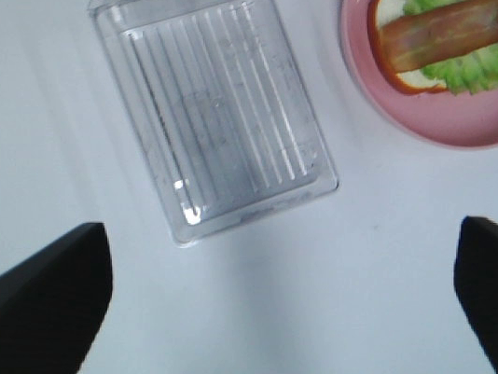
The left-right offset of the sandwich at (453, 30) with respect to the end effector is 14.7 cm to the right.
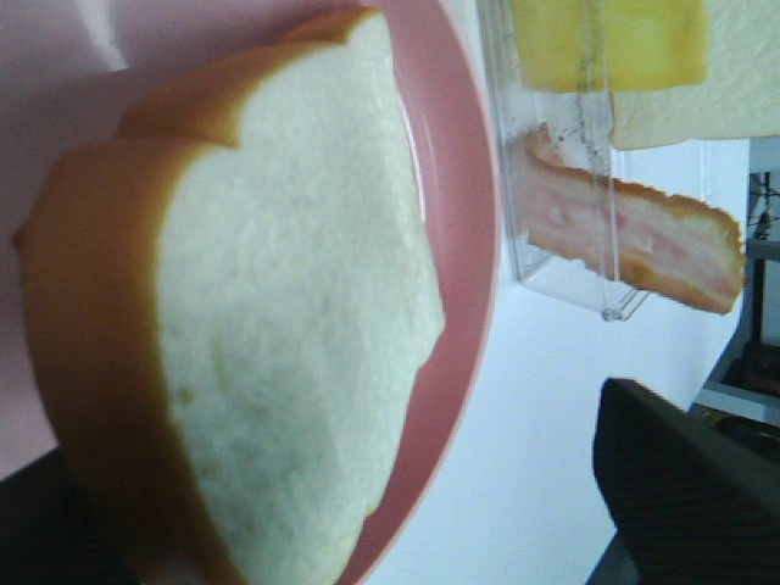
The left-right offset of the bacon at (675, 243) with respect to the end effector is 10.6 cm to the right.
